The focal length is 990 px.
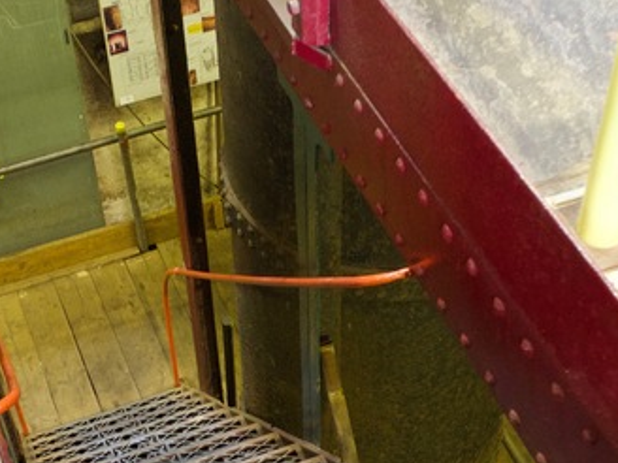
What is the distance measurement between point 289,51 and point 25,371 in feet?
18.1

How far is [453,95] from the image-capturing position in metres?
2.20

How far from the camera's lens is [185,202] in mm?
5763

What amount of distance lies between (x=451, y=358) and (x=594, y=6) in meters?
2.51

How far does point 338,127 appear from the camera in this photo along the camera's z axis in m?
3.01

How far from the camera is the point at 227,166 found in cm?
513

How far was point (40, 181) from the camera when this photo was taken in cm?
799

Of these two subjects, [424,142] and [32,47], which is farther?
[32,47]

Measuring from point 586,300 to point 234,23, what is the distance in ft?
9.44

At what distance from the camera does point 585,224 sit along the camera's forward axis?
205 cm

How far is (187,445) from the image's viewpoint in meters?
4.52

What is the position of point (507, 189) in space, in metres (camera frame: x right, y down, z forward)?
(0.40, -0.08, 2.07)

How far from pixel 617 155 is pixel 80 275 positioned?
7.26m

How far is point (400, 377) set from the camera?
4919 mm

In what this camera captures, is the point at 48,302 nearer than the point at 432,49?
No

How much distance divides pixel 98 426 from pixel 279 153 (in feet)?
6.57

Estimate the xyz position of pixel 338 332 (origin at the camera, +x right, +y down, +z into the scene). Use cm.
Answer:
(15, 52, 509)

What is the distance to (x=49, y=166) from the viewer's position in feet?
26.0

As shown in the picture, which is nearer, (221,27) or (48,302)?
(221,27)

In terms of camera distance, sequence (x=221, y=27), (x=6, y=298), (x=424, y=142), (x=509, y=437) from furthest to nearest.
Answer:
(x=6, y=298) > (x=509, y=437) > (x=221, y=27) > (x=424, y=142)

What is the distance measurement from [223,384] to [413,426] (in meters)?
2.23

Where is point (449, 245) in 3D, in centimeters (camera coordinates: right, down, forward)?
(34, 4, 246)

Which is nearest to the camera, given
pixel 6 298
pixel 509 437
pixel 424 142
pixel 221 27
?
pixel 424 142
